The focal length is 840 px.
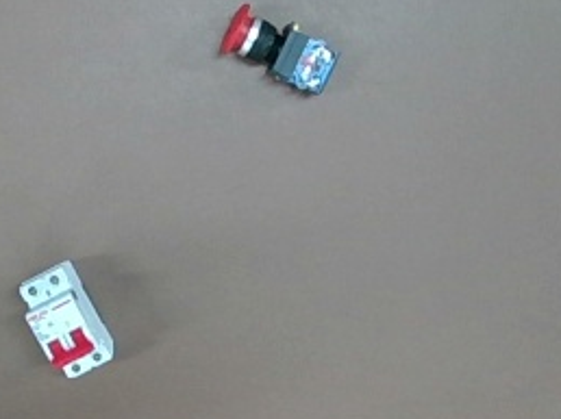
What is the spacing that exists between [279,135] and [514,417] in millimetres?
296

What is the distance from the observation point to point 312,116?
63.9cm

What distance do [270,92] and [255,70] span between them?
19 mm

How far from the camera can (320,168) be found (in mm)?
643

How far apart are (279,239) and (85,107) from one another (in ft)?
0.574

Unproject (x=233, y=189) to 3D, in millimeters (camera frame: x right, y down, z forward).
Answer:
(-36, -14, 636)

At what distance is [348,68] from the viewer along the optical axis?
0.639 meters

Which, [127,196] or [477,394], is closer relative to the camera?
[127,196]

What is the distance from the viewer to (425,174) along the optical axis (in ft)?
2.148

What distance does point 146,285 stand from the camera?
0.635 metres

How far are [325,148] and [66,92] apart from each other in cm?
19.6

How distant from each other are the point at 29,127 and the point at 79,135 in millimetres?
37

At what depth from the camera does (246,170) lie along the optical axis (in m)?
0.636

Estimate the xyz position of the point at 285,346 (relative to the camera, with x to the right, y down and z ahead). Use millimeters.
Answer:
(4, 107, 655)

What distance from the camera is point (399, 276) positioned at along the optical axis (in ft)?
2.167

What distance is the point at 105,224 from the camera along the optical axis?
62.6cm

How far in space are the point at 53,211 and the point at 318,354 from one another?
23.2 cm

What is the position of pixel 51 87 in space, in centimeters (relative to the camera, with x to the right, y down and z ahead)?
(-16.8, -8.9, 61.0)

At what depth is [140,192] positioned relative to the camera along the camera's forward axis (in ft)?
2.056
